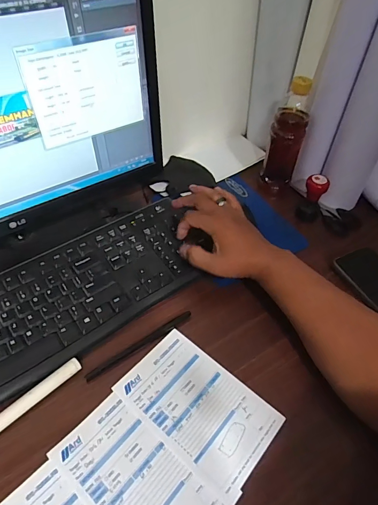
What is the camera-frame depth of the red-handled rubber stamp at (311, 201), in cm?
57.4
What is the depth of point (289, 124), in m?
0.56
